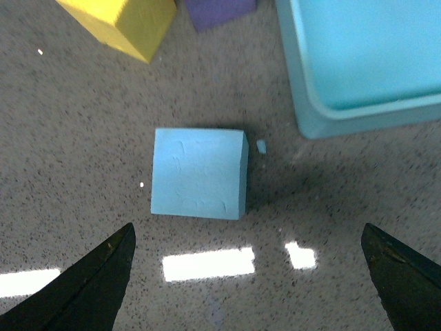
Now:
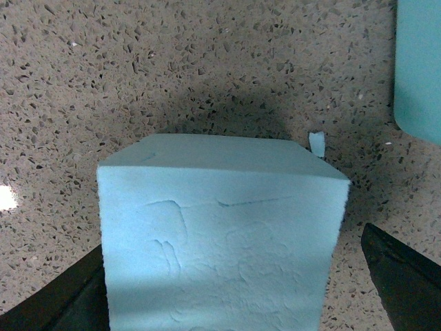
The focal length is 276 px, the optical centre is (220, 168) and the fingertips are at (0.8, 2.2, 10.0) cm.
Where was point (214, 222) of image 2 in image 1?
[194, 149]
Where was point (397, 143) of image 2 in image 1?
[304, 144]
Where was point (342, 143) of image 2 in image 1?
[275, 146]
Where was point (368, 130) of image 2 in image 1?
[288, 139]
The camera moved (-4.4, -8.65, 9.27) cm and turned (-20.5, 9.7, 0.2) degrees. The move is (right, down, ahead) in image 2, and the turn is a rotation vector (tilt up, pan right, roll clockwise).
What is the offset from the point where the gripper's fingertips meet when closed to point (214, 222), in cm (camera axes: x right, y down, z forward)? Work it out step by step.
In image 1: (194, 149)
Lens distortion: small
With the camera's turn undone = (194, 149) rotated by (20.5, -9.7, -0.2) degrees = (140, 40)
Shift in y = 40 − 222 = -182 px
Pixels from centre = 40 − 168 = -128 px
Depth = (focal length × move down − pixels from centre × move ahead) / shift = (276 × (-8.65) − (-128) × 9.27) / (-182) = (-2387.4 − (-1186.56)) / (-182) = -1200.84 / (-182) = 6.6 cm
Right of the camera = (x − centre x) × depth / focal length = (214 − 220) × 6.6 / 276 = -0.1 cm
Down from the camera = (y − centre y) × depth / focal length = (222 − 168) × 6.6 / 276 = 1.3 cm
Offset = (right, down, depth) − fingertips = (-0.1, 1.3, 6.6) − (0.8, 2.2, 10.0) = (-0.9, -0.9, -3.4) cm
Would the fingertips close on that exact spot? no
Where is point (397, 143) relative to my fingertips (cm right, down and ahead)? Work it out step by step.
In image 1: (304, 144)
Lens distortion: small
With the camera's turn undone = (304, 144) rotated by (20.5, -9.7, -0.2) degrees = (260, 39)
Shift in x = 260 − 397 = -137 px
Pixels from centre = 260 − 220 = 40 px
Depth = (focal length × move right − pixels from centre × move ahead) / shift = (276 × (-4.4) − 40 × 9.27) / (-137) = (-1214.4 − 370.8) / (-137) = -1585.2 / (-137) = 11.6 cm
Right of the camera = (x − centre x) × depth / focal length = (397 − 220) × 11.6 / 276 = 7.4 cm
Down from the camera = (y − centre y) × depth / focal length = (143 − 168) × 11.6 / 276 = -1.1 cm
Offset = (right, down, depth) − fingertips = (7.4, -1.1, 11.6) − (0.8, 2.2, 10.0) = (6.6, -3.3, 1.6) cm
Would the fingertips close on that exact spot? no
